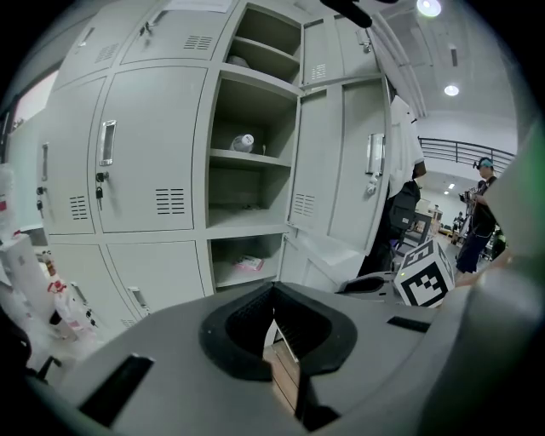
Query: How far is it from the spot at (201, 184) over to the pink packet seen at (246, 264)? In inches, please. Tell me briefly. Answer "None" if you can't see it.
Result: Straight line: 15.9 inches.
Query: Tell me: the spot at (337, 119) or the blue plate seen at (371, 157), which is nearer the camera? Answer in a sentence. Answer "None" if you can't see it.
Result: None
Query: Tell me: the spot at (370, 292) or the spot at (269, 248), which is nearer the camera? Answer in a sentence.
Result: The spot at (370, 292) is the nearer one.
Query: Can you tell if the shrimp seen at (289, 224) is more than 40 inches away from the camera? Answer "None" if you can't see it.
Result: None
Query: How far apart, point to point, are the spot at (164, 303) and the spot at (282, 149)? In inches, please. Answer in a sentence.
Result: My estimate is 28.5 inches.
